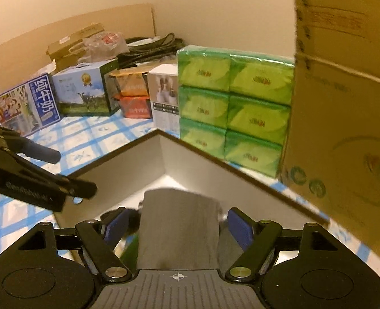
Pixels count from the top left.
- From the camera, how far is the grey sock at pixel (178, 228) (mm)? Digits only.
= 288
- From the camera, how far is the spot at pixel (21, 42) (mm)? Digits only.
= 1000
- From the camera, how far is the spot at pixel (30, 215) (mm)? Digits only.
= 375
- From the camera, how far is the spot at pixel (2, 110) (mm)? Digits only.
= 595
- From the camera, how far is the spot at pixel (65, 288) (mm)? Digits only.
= 42
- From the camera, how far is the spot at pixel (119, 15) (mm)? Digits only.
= 1358
